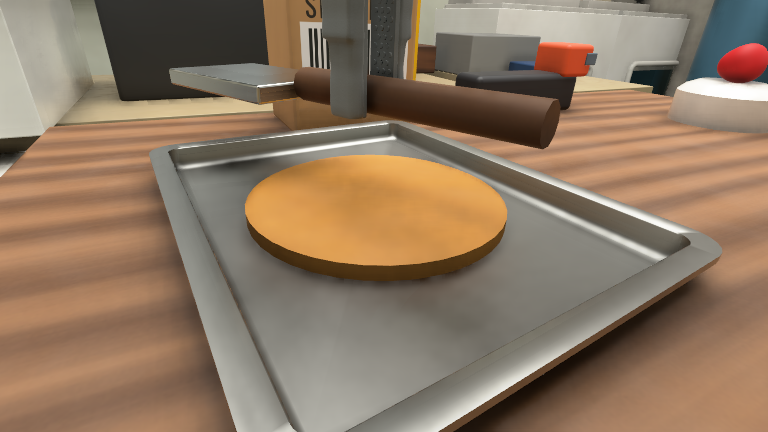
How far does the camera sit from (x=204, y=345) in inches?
5.50

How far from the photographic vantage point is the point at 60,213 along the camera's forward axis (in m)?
0.225

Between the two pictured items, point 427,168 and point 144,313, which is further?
point 427,168

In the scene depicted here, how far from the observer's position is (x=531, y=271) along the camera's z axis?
18.3cm

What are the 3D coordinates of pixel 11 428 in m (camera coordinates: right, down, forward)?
(-0.104, 0.059, 0.110)

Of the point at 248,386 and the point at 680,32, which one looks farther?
the point at 680,32

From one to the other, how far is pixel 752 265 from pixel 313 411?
8.94 inches

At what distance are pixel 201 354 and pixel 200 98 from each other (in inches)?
33.06

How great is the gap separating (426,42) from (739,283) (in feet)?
7.861

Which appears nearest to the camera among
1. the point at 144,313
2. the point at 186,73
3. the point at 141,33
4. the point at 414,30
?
the point at 144,313

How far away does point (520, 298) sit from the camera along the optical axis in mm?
165

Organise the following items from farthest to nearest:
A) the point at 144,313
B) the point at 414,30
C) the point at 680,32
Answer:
1. the point at 680,32
2. the point at 414,30
3. the point at 144,313

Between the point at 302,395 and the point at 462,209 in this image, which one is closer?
the point at 302,395

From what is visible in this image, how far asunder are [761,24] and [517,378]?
2497 millimetres

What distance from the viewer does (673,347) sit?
0.480ft

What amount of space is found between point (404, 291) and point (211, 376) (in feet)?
0.256

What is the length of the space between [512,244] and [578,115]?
399 millimetres

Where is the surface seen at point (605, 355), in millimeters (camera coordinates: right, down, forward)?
(80, 50, 142)

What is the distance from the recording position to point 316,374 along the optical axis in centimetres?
12.6

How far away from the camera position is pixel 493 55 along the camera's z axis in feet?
4.358

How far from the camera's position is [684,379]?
0.437ft

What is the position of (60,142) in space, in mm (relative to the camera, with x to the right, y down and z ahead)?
(-283, -64, 344)

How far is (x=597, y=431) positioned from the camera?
0.115m
